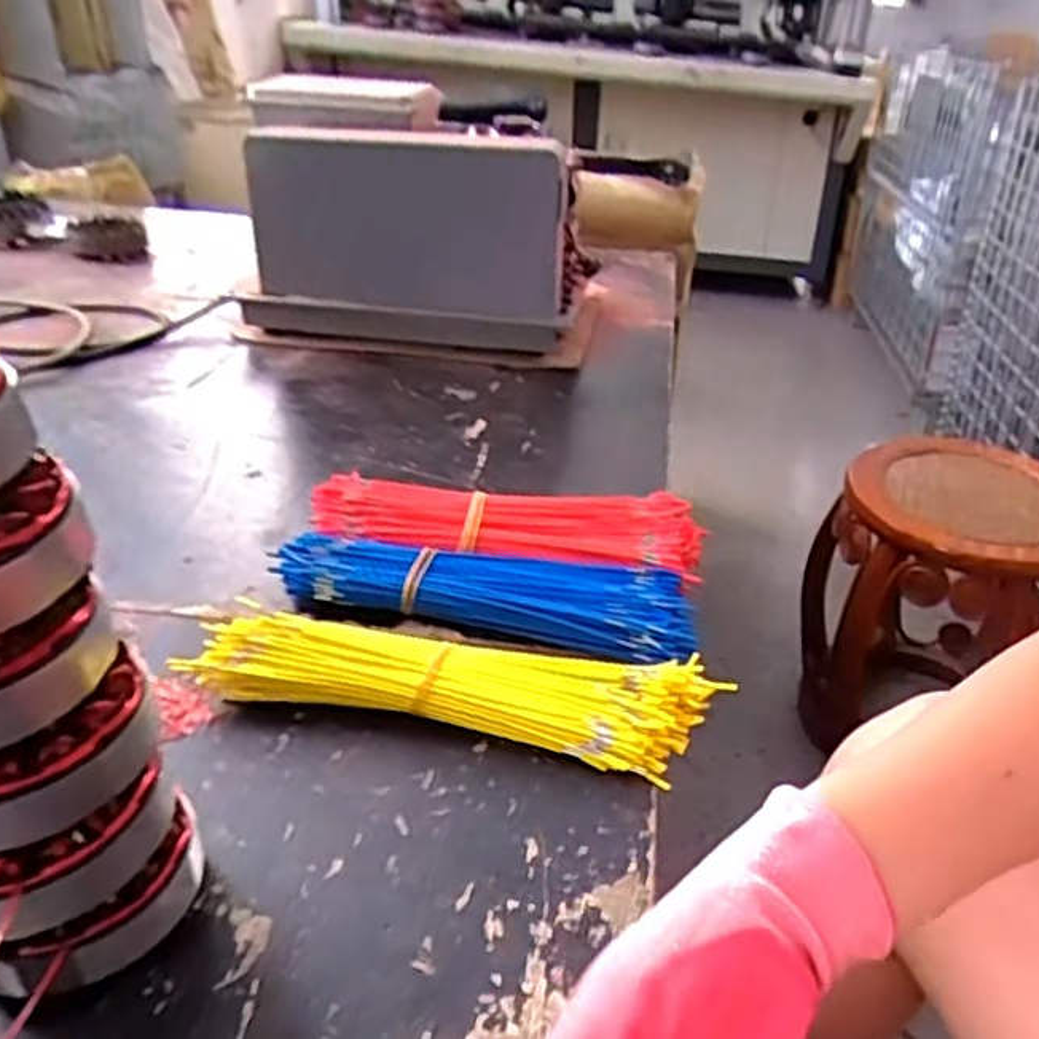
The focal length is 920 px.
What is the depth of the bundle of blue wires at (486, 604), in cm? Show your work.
Opposite edges: (280, 577), (694, 620)
True size ≈ 25.8 cm
Size in the image = √((694 - 280)² + (620 - 577)²) = 416 px
Depth = focal length · true size / size in the image = 920 · 25.8 / 416 = 57.1 cm
